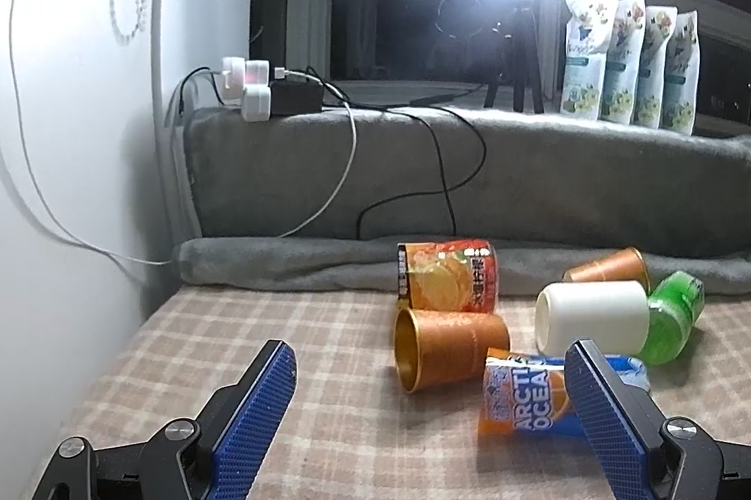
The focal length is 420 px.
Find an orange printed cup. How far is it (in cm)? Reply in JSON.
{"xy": [449, 275], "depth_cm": 39.1}
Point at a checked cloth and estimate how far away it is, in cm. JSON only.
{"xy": [372, 494], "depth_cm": 23.3}
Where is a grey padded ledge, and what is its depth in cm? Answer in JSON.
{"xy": [480, 184], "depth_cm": 48.5}
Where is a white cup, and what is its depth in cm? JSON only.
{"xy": [594, 326], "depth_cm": 34.5}
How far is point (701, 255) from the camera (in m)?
0.519
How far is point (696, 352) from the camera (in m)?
0.369
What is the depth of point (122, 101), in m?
0.377
